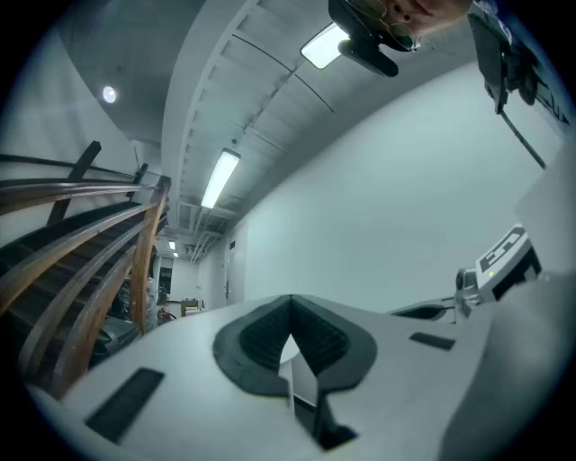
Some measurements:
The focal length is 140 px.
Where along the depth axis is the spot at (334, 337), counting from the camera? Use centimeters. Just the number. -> 6.0
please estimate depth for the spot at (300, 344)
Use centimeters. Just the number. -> 8.7
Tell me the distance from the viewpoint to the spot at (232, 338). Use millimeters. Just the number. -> 51
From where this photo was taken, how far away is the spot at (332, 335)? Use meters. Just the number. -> 0.061
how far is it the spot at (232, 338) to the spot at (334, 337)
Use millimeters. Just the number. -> 52
